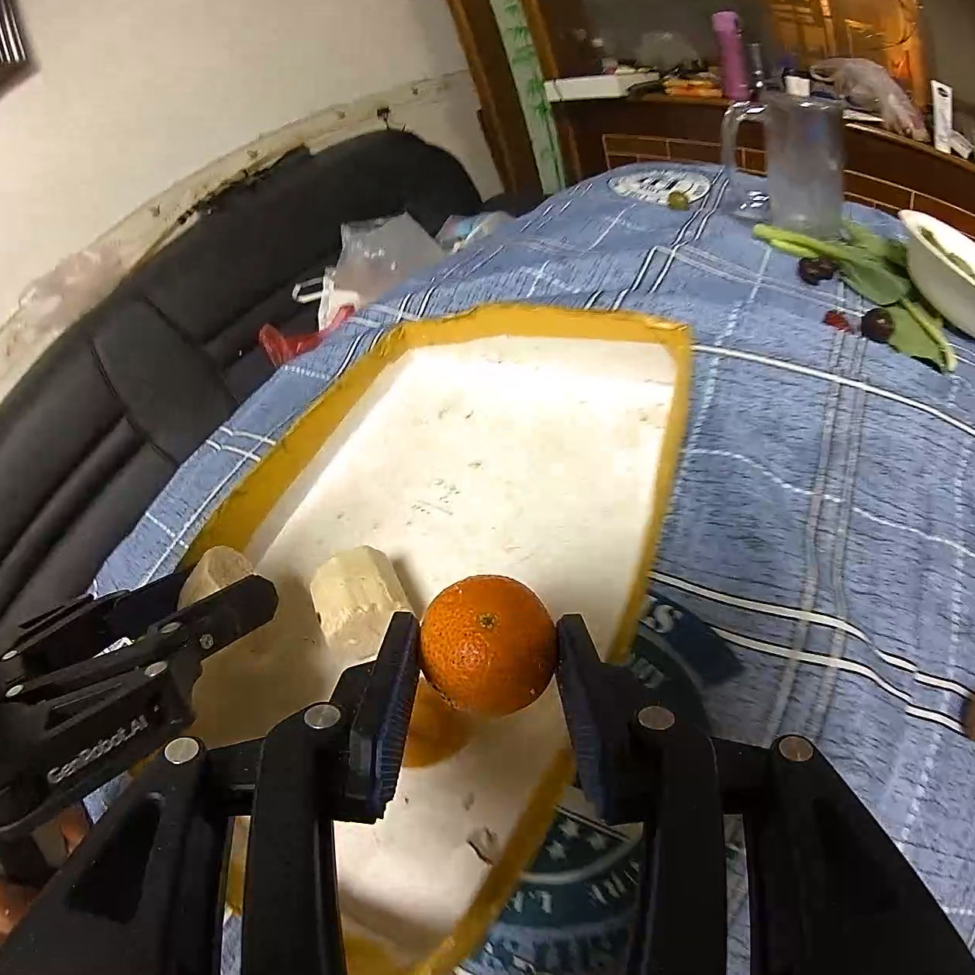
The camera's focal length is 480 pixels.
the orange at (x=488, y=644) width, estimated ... 1.2 inches.
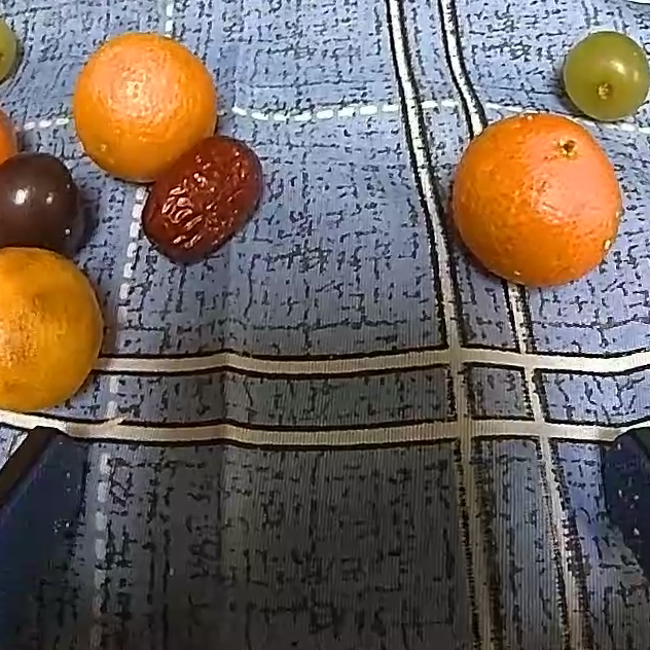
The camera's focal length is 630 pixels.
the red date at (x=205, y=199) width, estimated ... 0.8 inches.
